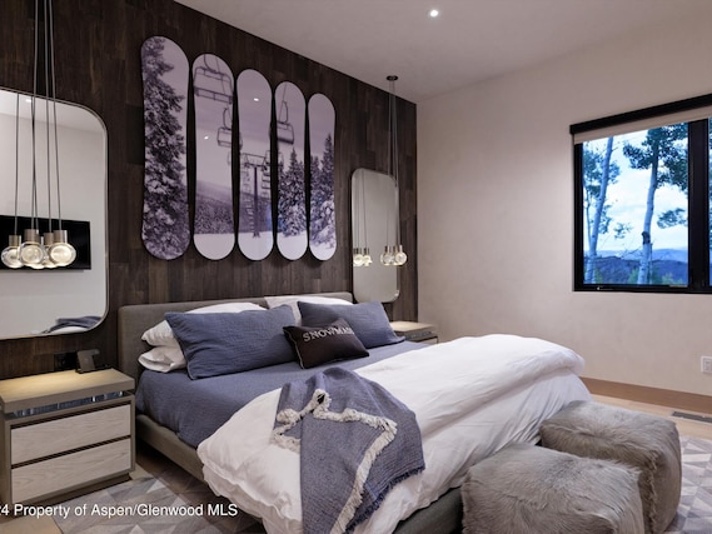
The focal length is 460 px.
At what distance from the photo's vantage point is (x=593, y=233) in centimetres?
405

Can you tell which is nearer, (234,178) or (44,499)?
(44,499)

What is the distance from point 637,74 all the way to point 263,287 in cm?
347

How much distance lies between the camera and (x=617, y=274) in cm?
390

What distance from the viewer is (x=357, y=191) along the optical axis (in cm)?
445

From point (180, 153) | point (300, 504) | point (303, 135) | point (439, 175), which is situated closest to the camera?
point (300, 504)

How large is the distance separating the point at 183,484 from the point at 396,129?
3.87m

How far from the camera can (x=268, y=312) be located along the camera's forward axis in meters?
3.06

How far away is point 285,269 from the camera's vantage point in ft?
12.6

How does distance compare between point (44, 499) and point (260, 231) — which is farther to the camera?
point (260, 231)

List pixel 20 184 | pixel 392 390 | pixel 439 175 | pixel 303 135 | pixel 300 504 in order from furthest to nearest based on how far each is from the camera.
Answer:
pixel 439 175, pixel 303 135, pixel 20 184, pixel 392 390, pixel 300 504

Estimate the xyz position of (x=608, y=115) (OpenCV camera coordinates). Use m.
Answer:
(2.13, -1.27, 3.80)

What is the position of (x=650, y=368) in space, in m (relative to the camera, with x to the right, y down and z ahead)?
(2.36, 0.81, 3.62)

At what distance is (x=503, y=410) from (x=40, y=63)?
3101 mm

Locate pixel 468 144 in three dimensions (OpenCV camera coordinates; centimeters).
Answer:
(117, -127, 471)

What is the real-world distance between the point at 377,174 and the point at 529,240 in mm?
1631

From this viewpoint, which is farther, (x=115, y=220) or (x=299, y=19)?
(x=299, y=19)

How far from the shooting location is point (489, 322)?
4.57m

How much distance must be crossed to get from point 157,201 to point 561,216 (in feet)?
10.9

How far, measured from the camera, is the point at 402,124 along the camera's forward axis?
502 centimetres

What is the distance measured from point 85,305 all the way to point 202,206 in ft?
3.25

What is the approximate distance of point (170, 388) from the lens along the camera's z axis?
8.28 feet

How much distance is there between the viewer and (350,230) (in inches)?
173
